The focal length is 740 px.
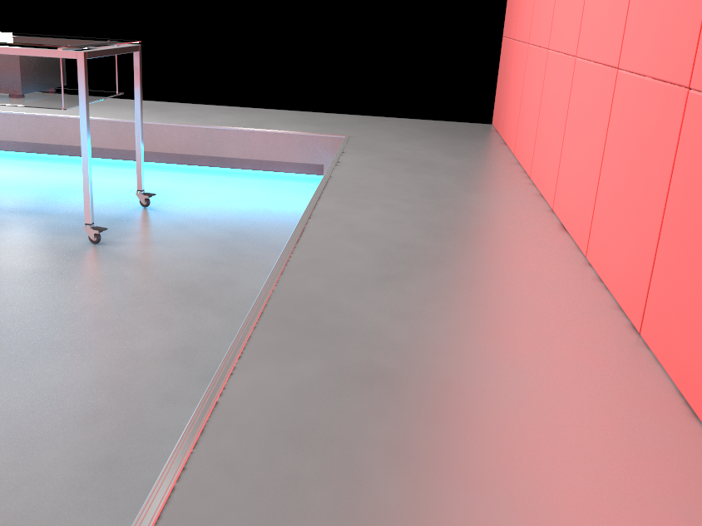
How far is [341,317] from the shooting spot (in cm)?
153

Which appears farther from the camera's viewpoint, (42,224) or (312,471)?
(42,224)

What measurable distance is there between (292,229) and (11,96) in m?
1.16

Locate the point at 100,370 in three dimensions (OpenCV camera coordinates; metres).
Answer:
(-0.60, 0.26, 1.76)

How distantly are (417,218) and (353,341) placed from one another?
945 mm

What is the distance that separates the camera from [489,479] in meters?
1.04

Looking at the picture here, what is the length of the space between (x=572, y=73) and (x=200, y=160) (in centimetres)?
221

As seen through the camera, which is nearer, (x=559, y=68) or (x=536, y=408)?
(x=536, y=408)

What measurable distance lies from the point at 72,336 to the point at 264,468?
3.58 feet

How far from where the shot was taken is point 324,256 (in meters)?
1.89

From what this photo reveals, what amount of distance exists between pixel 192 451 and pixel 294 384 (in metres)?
0.25

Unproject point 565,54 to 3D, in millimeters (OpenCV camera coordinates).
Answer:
(721, -704, 2497)

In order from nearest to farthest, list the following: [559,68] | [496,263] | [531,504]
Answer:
[531,504]
[496,263]
[559,68]

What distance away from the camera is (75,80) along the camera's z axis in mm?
4475

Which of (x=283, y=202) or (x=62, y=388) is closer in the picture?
(x=62, y=388)

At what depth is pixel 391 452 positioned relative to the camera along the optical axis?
3.54ft

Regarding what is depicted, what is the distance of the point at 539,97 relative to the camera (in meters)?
2.90

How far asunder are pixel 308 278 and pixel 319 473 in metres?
0.76

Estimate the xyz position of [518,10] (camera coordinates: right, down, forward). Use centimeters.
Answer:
(83, -126, 366)

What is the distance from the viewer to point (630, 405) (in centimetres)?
126

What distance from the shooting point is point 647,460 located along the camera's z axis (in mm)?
1110

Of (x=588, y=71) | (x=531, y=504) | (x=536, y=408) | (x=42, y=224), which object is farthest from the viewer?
(x=42, y=224)

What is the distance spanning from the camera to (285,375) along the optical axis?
50.3 inches
